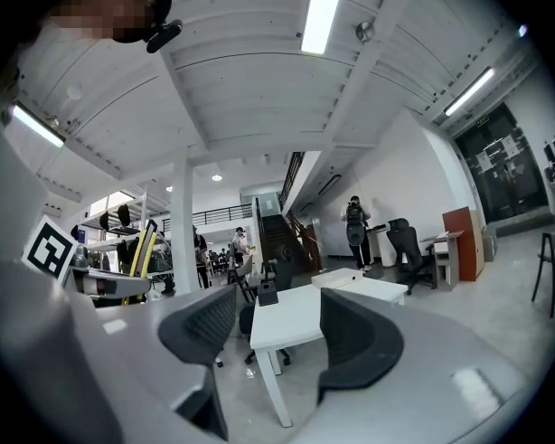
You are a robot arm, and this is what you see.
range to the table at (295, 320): 0.53 m
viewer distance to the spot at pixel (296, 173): 4.17 m
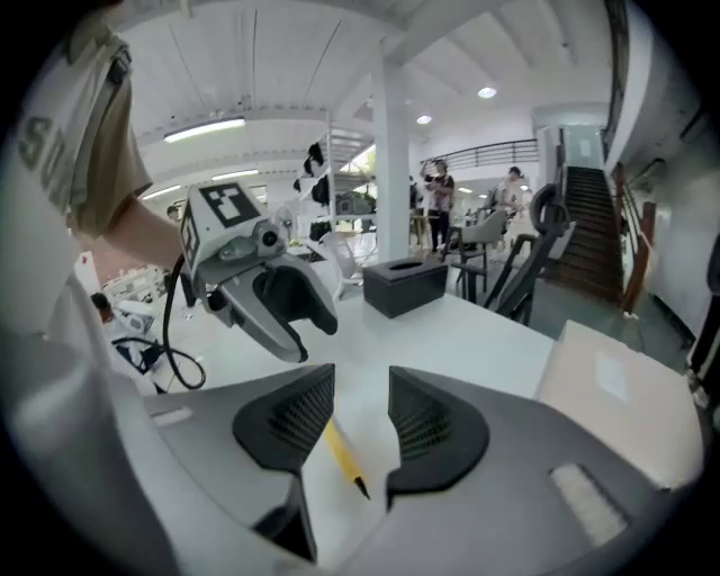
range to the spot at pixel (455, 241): 1.27 m
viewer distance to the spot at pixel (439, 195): 2.42 m
